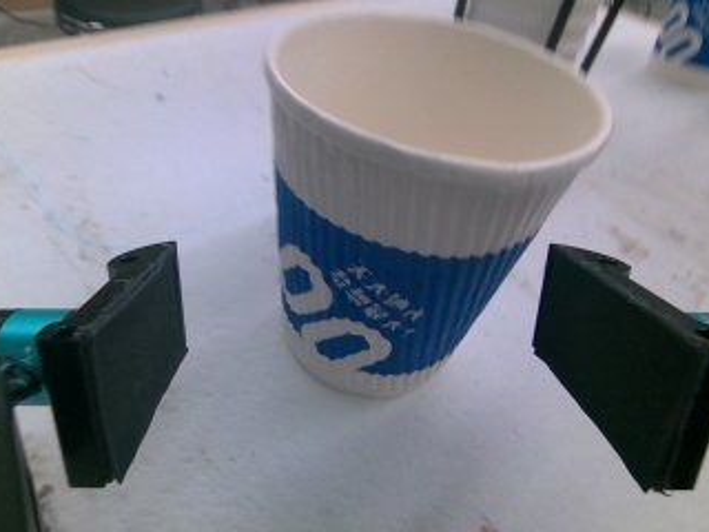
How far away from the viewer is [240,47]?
1.127 ft

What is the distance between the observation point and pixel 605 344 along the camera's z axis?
8.7cm

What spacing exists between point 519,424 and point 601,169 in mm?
187

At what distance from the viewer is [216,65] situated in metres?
0.317

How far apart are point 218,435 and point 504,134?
0.383 feet

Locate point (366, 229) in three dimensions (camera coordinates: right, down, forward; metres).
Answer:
(0.002, -0.007, 0.099)

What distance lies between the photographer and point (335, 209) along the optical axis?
99mm

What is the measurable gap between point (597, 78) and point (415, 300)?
1.195 feet

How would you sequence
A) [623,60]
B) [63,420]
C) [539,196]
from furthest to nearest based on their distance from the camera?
[623,60] → [539,196] → [63,420]

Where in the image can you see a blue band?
[417,302]

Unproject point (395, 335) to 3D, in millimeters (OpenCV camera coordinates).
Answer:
(10, 18, 123)

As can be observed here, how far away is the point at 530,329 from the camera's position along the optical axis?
0.603 feet

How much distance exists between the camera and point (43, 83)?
10.62 inches

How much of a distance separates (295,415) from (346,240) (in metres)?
0.067

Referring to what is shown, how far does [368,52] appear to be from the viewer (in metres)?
0.136

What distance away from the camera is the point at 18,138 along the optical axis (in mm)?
225

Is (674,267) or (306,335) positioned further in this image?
(674,267)
